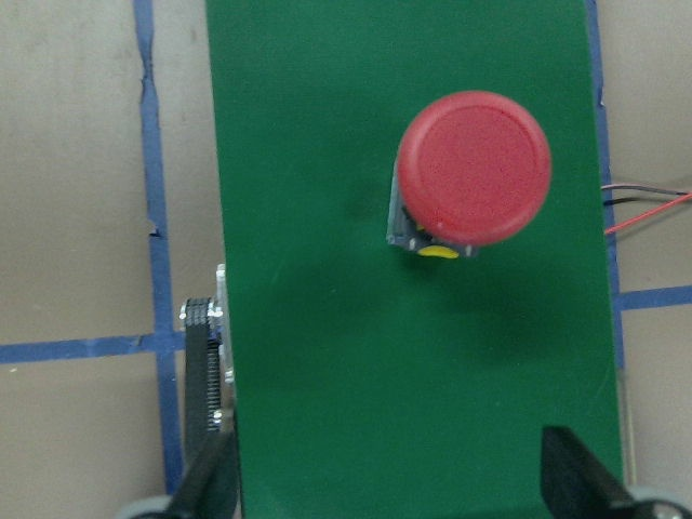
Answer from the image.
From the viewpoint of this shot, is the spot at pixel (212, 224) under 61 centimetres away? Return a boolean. true
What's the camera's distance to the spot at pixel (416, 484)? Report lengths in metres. 0.195
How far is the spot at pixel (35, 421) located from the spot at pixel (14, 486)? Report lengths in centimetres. 3.6
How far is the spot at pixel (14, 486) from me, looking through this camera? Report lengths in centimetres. 26.2
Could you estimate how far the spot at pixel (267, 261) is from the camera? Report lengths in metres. 0.194
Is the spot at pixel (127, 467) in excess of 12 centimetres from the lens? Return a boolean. true
